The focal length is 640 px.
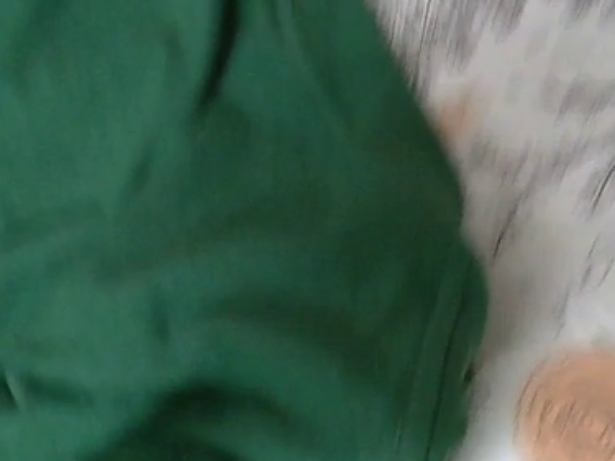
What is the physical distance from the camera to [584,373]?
0.515 ft

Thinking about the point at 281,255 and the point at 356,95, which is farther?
the point at 356,95

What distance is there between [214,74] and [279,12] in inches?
1.22

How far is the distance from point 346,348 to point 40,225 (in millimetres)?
144

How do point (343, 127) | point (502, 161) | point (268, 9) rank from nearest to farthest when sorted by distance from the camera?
point (502, 161) → point (343, 127) → point (268, 9)

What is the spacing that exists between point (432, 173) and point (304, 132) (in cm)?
4.9

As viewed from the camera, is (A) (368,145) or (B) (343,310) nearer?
(B) (343,310)

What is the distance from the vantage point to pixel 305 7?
21.4 cm

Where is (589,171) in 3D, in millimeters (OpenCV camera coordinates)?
(71, -15, 166)

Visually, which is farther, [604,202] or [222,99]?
[222,99]

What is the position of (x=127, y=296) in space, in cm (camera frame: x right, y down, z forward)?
(-5.2, 1.9, 18.0)

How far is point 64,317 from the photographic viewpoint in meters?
0.194

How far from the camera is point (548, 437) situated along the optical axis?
0.158 meters

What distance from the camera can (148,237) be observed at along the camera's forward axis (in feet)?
0.677

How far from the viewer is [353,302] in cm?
15.5

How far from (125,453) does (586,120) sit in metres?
0.152

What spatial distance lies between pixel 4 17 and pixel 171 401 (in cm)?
16.5

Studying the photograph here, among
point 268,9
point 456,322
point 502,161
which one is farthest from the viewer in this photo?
point 268,9

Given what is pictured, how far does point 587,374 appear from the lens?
15.7 cm

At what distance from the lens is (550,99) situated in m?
0.175

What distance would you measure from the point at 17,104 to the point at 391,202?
156 millimetres

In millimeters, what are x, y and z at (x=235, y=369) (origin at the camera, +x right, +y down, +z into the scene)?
(-19, 36, 162)

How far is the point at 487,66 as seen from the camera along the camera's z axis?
18.5 cm
